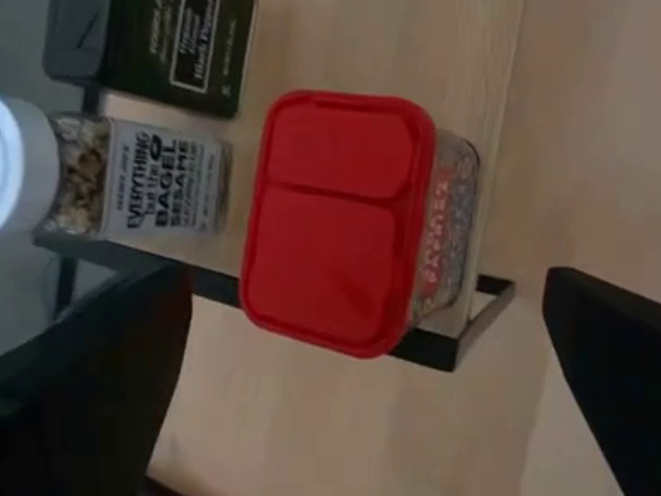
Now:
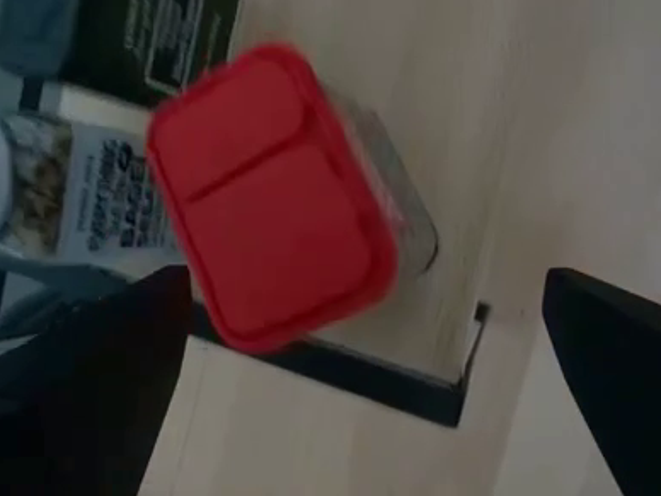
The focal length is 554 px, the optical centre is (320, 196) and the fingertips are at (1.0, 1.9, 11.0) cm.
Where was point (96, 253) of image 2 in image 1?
[134, 230]
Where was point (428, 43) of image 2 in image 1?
[423, 29]
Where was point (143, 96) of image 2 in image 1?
[170, 94]
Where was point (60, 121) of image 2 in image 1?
[100, 119]
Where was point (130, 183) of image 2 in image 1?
[162, 170]
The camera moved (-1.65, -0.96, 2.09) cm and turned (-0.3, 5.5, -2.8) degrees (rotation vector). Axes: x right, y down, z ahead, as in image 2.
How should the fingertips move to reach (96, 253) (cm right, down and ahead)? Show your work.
In image 1: (134, 230)
Lens distortion: small
Without the rotation = (134, 230) rotated by (0.3, -5.5, 2.8) degrees = (71, 218)
Parallax in y = 218 - 253 = -35 px
Pixels from centre = 218 - 196 = 22 px
Depth = (focal length * move down - pixels from centre * move ahead) / parallax = (554 * (-0.96) - 22 * 2.09) / (-35) = (-531.84 - 45.98) / (-35) = -577.82 / (-35) = 16.5 cm
Right of the camera = (x - centre x) * depth / focal length = (96 - 320) * 16.5 / 554 = -6.7 cm
Down from the camera = (y - centre y) * depth / focal length = (253 - 196) * 16.5 / 554 = 1.7 cm
Offset = (right, down, depth) - fingertips = (-6.7, 1.7, 16.5) - (1.0, 1.9, 11.0) = (-7.7, -0.2, 5.5) cm
Is that point where the fingertips would close? no
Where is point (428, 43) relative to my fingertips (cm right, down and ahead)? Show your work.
In image 1: (423, 29)
Lens distortion: small
Without the rotation = (423, 29) rotated by (0.3, -5.5, 2.8) degrees = (377, 32)
Parallax in x = 377 - 428 = -51 px
Pixels from centre = 377 - 320 = 57 px
Depth = (focal length * move right - pixels from centre * move ahead) / parallax = (554 * (-1.65) - 57 * 2.09) / (-51) = (-914.1 - 119.13) / (-51) = -1033.23 / (-51) = 20.3 cm
Right of the camera = (x - centre x) * depth / focal length = (428 - 320) * 20.3 / 554 = 4.0 cm
Down from the camera = (y - centre y) * depth / focal length = (43 - 196) * 20.3 / 554 = -5.6 cm
Offset = (right, down, depth) - fingertips = (4.0, -5.6, 20.3) - (1.0, 1.9, 11.0) = (3.0, -7.5, 9.3) cm
Is that point where the fingertips would close? no
